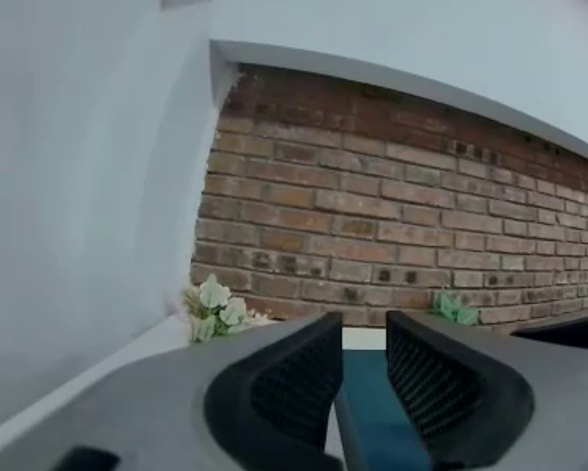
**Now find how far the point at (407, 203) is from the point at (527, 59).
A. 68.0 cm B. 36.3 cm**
A

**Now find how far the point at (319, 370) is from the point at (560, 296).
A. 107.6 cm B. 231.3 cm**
A

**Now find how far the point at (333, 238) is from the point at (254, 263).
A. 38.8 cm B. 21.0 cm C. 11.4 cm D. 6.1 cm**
B

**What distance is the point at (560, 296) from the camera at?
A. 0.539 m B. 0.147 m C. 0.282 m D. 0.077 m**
A

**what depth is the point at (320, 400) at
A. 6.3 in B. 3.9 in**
B

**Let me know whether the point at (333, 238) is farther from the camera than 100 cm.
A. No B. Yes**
A

